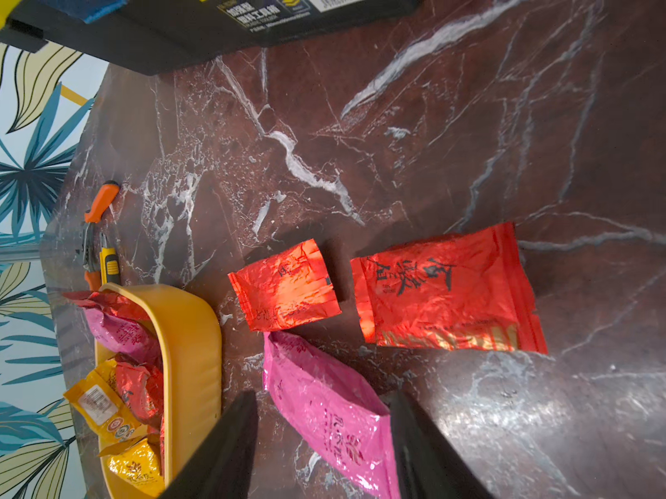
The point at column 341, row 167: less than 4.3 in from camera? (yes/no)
No.
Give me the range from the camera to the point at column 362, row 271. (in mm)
The depth is 174 mm.
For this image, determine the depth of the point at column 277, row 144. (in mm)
That's 234 mm.
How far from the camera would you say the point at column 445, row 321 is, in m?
0.142 m, roughly.
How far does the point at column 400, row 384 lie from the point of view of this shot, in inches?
Somewhere near 7.5 in.
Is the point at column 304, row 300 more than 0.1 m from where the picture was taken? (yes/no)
Yes.
